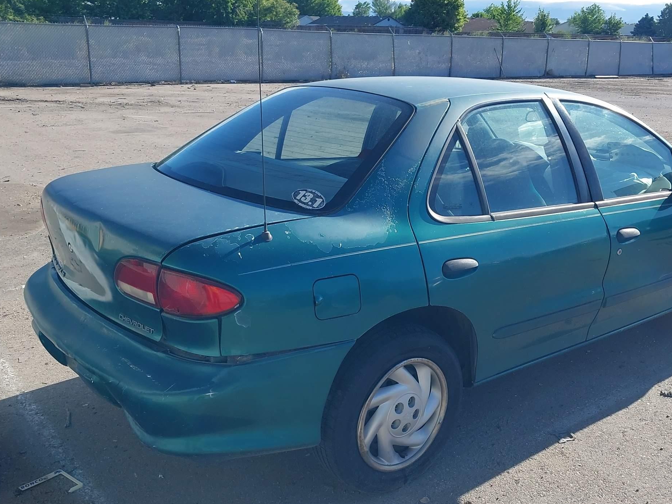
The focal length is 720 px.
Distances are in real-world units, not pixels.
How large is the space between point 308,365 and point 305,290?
0.29 meters

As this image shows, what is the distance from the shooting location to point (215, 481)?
10.5 feet

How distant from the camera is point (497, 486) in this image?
3170mm

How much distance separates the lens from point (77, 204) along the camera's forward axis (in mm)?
3187

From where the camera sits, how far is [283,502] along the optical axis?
10.1 ft

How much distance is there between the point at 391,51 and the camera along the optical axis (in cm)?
2964

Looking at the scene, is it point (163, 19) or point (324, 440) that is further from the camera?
point (163, 19)

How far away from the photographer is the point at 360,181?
9.77 ft

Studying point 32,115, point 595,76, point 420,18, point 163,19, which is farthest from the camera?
point 420,18

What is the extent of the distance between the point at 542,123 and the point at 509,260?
0.88 meters

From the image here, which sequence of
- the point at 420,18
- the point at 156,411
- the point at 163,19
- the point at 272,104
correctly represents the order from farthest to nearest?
1. the point at 420,18
2. the point at 163,19
3. the point at 272,104
4. the point at 156,411

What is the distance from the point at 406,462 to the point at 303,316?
94 centimetres

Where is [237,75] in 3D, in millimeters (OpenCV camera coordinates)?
(-3720, -6683, 27371)

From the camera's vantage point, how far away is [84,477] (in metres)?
3.21

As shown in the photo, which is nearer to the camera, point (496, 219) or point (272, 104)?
point (496, 219)

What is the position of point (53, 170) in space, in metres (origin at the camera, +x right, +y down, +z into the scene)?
(-3.56, -1.04, 9.34)

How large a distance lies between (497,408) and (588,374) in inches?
29.9

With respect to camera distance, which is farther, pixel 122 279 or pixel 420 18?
pixel 420 18

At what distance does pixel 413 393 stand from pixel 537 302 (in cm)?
80

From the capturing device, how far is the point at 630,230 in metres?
3.71

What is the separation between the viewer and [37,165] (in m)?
9.69

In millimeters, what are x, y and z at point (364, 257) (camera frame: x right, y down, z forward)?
(111, 19, 2760)

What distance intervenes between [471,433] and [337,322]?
1300 millimetres
